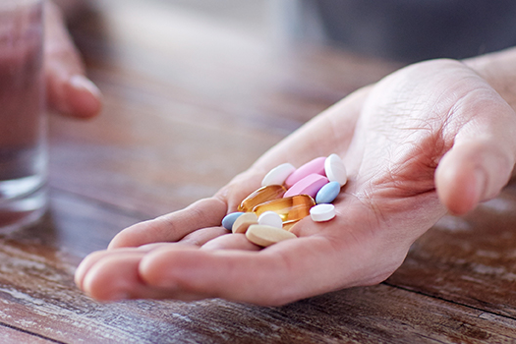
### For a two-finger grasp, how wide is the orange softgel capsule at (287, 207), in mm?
9 mm.

